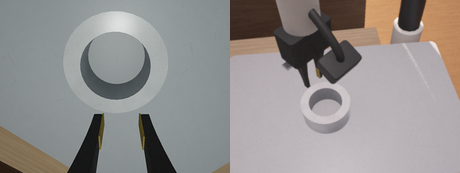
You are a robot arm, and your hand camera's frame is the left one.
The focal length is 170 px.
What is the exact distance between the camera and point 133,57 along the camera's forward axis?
221 mm

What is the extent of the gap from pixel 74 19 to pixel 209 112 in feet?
0.769

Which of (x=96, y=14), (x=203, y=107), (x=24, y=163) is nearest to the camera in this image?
(x=96, y=14)

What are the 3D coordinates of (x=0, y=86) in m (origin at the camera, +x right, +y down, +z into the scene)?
(-0.170, 0.001, 0.246)

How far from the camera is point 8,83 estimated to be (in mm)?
243

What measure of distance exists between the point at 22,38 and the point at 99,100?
13.2cm

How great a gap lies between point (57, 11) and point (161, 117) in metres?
0.208

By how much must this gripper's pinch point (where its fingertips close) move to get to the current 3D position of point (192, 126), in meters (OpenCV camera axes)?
(0.118, 0.038, 0.134)

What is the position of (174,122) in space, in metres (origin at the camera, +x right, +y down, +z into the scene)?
(0.094, 0.056, 0.260)

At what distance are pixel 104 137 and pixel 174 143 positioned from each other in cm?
11.8

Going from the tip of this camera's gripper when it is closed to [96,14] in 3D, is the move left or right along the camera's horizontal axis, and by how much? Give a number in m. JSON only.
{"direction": "left", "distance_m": 0.028}

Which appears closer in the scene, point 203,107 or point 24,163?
point 203,107

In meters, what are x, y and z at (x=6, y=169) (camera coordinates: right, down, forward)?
(-0.333, 0.254, 0.506)

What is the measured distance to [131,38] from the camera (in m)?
0.211

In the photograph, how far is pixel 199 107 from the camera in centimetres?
24.8

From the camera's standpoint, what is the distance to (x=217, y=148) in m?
0.278

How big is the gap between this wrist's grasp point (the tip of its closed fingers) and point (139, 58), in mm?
116

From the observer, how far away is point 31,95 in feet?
0.819

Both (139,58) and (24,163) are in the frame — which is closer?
(139,58)

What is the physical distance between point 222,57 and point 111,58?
0.146 meters

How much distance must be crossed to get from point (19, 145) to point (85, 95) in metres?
0.191

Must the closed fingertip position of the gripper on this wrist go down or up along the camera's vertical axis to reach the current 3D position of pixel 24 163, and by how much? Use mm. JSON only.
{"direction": "down", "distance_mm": 119}

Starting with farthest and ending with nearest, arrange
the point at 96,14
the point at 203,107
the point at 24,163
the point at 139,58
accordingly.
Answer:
the point at 24,163 → the point at 203,107 → the point at 139,58 → the point at 96,14

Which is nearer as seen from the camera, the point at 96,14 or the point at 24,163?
the point at 96,14

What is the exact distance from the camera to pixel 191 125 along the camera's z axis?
0.857ft

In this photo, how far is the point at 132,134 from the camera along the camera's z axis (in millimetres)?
273

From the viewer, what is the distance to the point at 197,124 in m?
0.260
